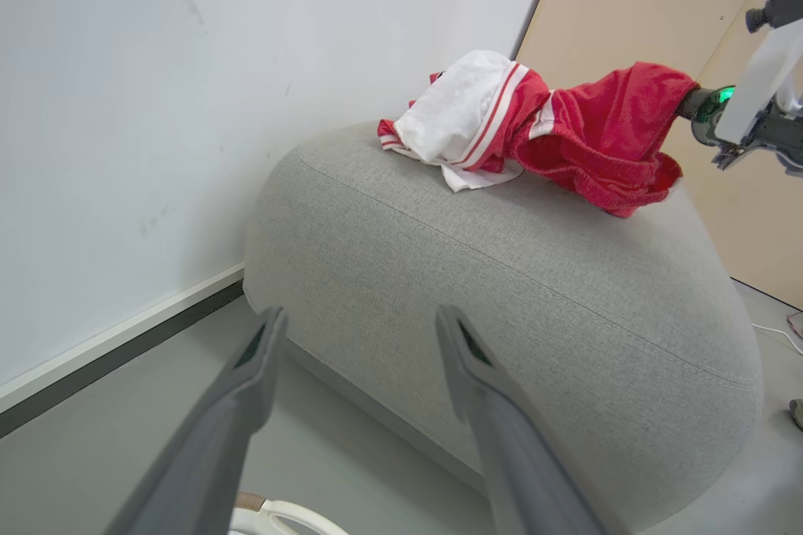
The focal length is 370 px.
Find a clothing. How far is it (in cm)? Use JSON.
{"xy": [488, 125], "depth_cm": 35.4}
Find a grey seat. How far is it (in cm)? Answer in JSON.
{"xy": [592, 292], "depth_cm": 31.6}
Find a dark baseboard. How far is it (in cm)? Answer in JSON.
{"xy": [4, 428], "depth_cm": 41.0}
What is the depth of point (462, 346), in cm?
8.5
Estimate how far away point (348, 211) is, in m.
0.383
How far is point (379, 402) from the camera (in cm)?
45.6
